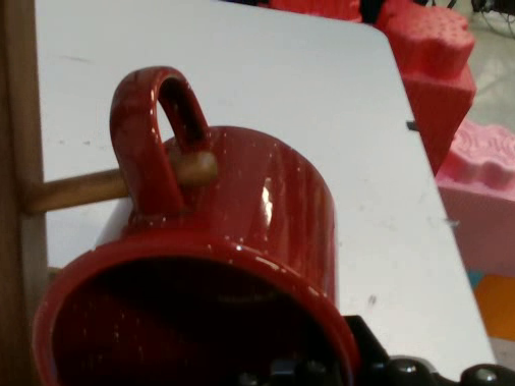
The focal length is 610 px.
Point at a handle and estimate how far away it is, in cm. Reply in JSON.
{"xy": [138, 148], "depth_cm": 14.2}
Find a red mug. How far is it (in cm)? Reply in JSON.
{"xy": [204, 285], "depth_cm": 23.0}
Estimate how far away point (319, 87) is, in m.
0.58
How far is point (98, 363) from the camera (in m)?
0.19
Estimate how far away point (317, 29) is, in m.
0.67
